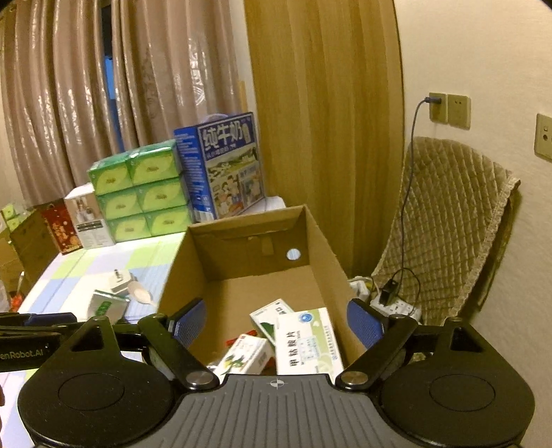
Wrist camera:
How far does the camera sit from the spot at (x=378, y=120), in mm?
797mm
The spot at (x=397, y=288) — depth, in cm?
70.8cm
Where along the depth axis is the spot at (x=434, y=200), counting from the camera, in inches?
25.7in
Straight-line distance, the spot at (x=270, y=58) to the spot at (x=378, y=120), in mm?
408mm
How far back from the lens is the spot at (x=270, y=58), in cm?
66.3cm
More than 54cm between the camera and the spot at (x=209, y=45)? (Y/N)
Y
